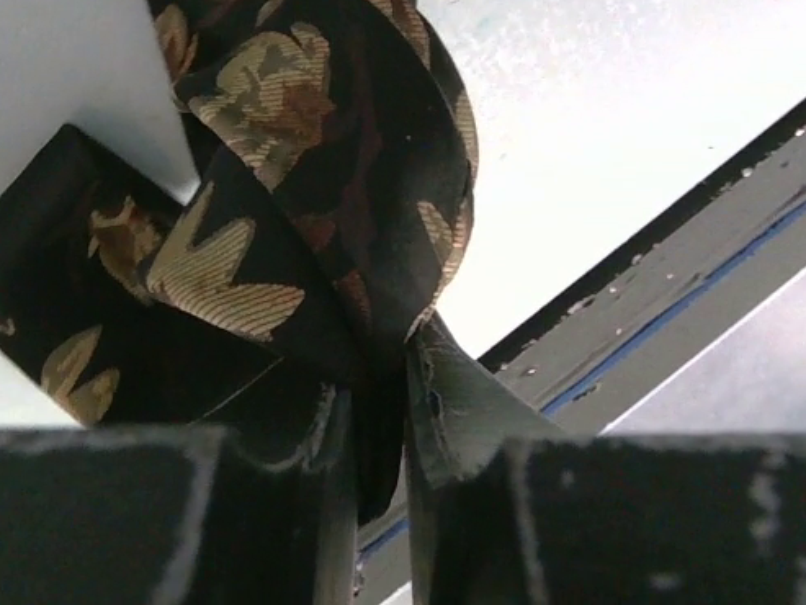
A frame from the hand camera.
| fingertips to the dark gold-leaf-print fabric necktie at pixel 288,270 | 56mm |
